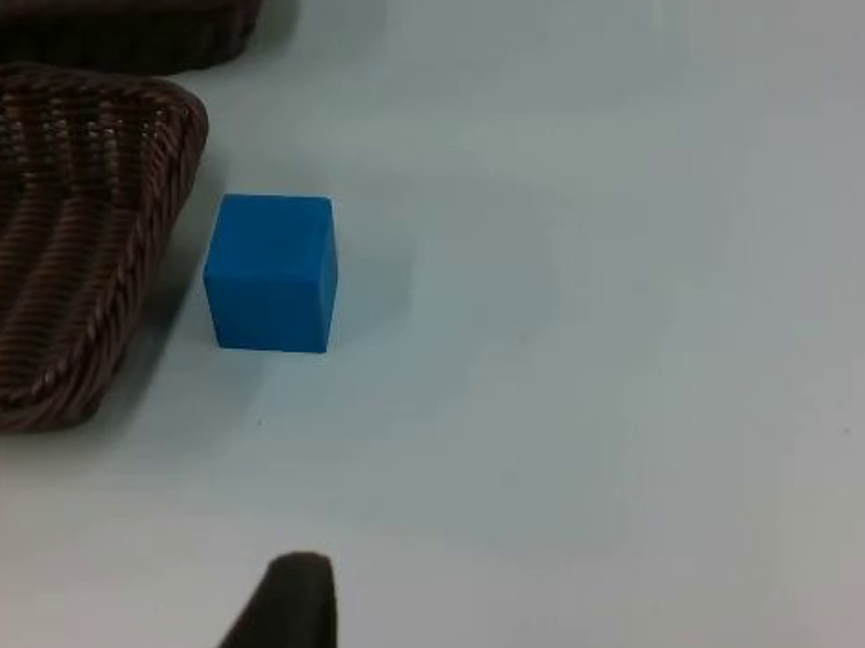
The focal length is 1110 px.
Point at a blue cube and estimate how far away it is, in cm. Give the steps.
Position in the image: (270, 271)
Edges: (267, 350), (271, 197)
Apparent size = sqrt((271 - 267)**2 + (350 - 197)**2) = 153 px
Real size ~ 6.8 cm
Distance from the camera = focal length * real size / apparent size = 1110 * 6.8 / 153 = 49.3 cm
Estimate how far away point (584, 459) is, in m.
0.454
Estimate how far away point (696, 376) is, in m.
0.477
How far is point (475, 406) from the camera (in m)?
0.473
